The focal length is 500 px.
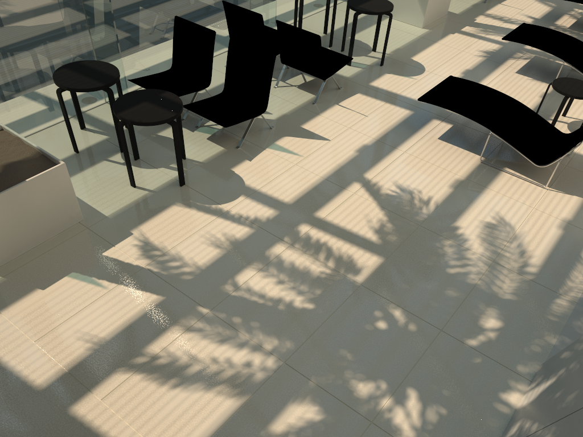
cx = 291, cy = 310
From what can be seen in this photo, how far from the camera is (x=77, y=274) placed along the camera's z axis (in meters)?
4.44

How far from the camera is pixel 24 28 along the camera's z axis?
5.22 metres

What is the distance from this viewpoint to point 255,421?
359cm

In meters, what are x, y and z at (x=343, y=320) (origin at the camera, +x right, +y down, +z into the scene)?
(0.44, 0.08, 4.27)

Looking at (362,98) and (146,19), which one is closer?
(146,19)

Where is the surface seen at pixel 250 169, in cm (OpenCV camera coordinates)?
(-46, -162, 566)

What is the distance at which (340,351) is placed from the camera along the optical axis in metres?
4.05

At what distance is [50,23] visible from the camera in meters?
5.40

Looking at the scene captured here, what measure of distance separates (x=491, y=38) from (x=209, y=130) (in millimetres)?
5716

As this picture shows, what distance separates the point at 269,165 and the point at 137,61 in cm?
250

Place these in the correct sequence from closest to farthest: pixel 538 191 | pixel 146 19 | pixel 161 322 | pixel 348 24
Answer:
pixel 161 322
pixel 538 191
pixel 146 19
pixel 348 24

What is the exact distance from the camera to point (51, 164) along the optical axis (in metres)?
4.50

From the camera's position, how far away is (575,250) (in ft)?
16.6

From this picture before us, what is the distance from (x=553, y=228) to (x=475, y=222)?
2.74 ft

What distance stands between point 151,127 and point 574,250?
501cm

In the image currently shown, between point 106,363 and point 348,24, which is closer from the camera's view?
point 106,363

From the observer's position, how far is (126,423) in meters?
3.54

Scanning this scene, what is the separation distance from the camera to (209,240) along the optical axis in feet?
15.9

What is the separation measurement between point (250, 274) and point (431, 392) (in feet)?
6.23

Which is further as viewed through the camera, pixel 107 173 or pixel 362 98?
pixel 362 98

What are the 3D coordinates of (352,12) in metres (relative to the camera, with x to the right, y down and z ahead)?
(1.12, -5.48, 9.11)

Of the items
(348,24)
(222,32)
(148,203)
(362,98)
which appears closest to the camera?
(148,203)

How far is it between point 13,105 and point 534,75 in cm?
737
